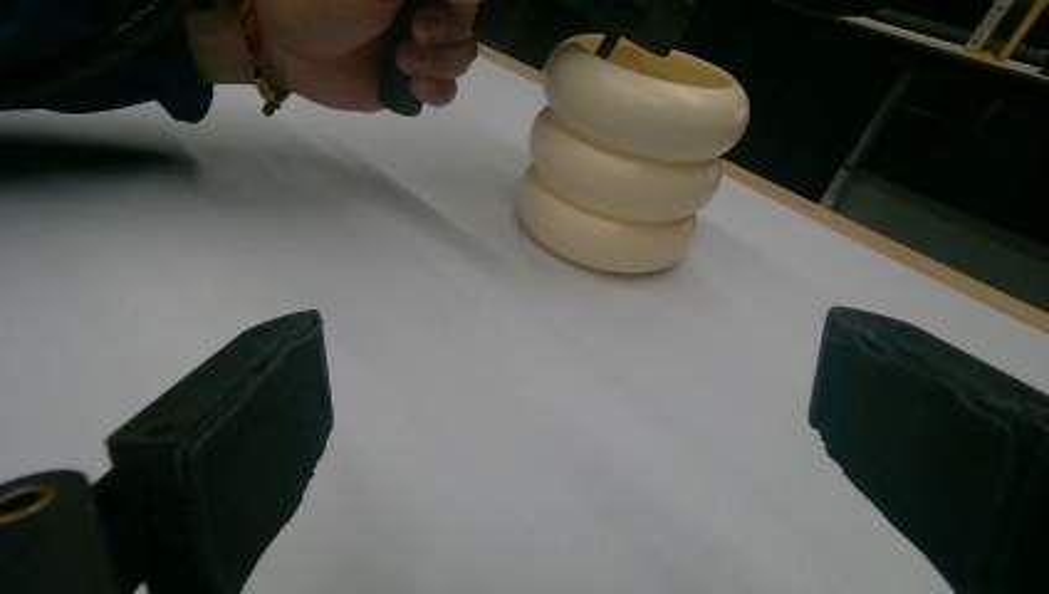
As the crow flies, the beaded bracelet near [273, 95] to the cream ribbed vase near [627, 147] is 17.4 cm.
